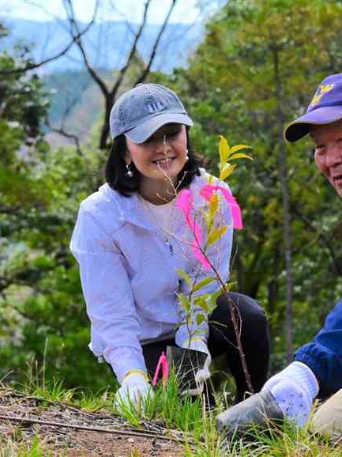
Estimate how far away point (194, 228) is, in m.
3.436
